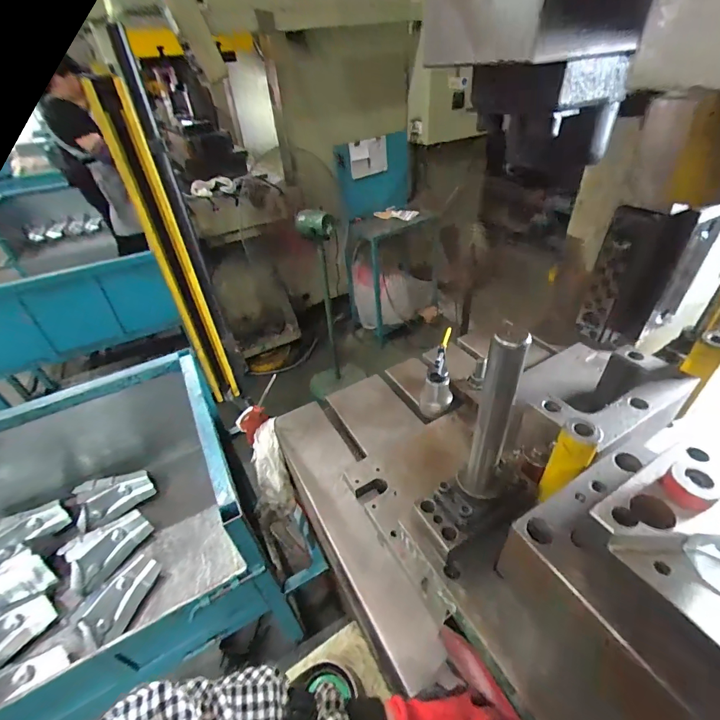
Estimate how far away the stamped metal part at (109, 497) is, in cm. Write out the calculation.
Edge pixels: (76, 522), (157, 490)
True size ≈ 27.2 cm
Size in pixels = √((157 − 76)² + (522 − 490)²) = 87 px
Focal length ≈ 370 px
Distance from the camera = focal length × true size ÷ size in pixels = 370 × 27.2 ÷ 87 = 115.7 cm
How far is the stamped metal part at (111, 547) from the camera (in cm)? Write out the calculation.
Edge pixels: (69, 584), (148, 520)
True size ≈ 28.8 cm
Size in pixels = √((148 − 69)² + (584 − 520)²) = 102 px
Distance from the camera = focal length × true size ÷ size in pixels = 370 × 28.8 ÷ 102 = 104.5 cm
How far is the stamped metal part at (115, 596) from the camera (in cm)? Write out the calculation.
Edge pixels: (80, 636), (160, 566)
True size ≈ 27.3 cm
Size in pixels = √((160 − 80)² + (636 − 566)²) = 106 px
Distance from the camera = focal length × true size ÷ size in pixels = 370 × 27.3 ÷ 106 = 95.3 cm
